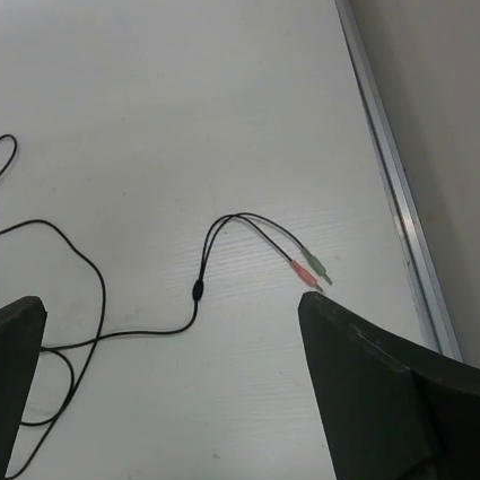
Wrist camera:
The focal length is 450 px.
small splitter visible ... True
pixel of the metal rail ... (399, 195)
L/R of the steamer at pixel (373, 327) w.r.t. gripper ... Steamer not found
